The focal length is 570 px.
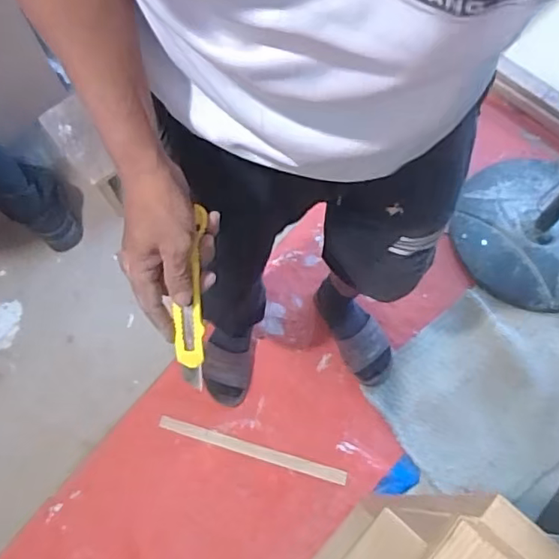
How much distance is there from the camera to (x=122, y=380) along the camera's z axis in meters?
1.212

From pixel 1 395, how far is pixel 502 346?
1061 mm

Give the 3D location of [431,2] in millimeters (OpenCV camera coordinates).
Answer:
(65, -119, 247)

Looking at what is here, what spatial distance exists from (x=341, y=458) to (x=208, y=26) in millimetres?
952

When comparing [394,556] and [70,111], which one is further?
[70,111]

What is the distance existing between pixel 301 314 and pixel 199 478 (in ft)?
1.300

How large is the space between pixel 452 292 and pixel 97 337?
790 mm

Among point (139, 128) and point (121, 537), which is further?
point (121, 537)

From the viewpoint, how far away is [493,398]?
1.138m

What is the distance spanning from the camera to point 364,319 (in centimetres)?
119.2

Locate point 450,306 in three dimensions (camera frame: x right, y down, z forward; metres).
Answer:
(0.367, 0.059, 1.238)

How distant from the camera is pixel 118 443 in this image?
117.1 cm

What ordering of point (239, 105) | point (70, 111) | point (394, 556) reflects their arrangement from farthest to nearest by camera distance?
point (70, 111), point (394, 556), point (239, 105)

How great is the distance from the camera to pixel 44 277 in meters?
1.304

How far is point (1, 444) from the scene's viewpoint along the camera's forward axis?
1.173 meters

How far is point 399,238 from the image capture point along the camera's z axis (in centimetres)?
66.9

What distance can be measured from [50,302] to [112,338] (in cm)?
17.8

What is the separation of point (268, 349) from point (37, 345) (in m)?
0.521

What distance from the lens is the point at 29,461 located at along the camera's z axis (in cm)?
115.7

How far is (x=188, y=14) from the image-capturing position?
346 millimetres

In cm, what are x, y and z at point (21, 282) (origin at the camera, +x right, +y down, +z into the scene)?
(-59.6, 0.7, 129.1)

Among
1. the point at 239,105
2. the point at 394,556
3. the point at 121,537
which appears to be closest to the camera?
the point at 239,105

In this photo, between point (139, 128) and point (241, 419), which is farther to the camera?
point (241, 419)
